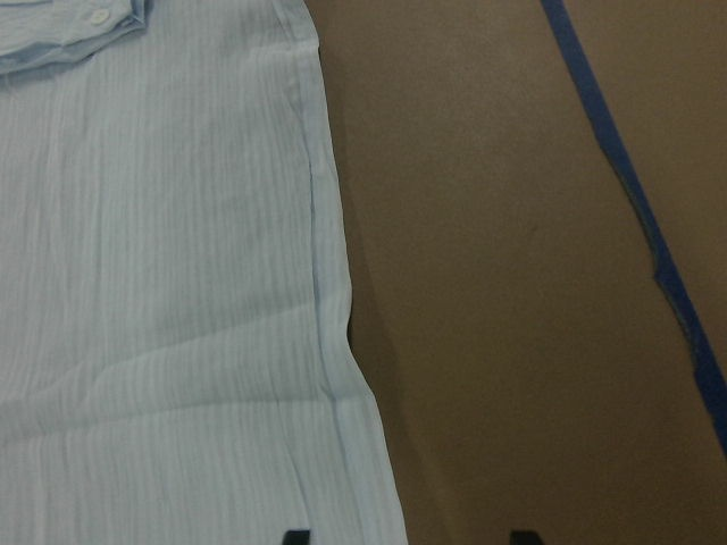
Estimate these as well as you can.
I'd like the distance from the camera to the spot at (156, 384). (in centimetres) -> around 24.1 centimetres
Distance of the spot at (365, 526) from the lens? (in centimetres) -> around 20.4 centimetres
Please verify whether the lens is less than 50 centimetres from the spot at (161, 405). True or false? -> true
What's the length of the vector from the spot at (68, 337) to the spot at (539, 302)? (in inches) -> around 8.8 inches
